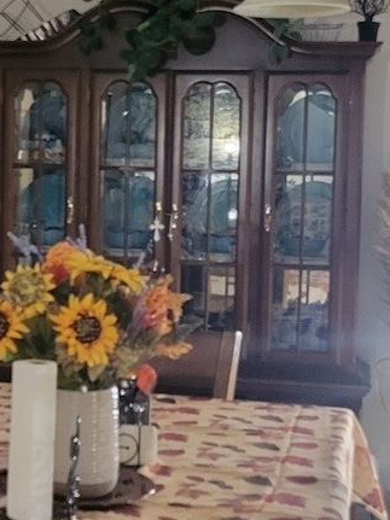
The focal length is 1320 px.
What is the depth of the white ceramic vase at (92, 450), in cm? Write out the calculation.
Opposite edges: (86, 390), (86, 500)
True size: about 17.8 cm
Apparent size = 500 - 390 = 110 px
Depth = focal length * true size / apparent size = 1320 * 17.8 / 110 = 213.6 cm
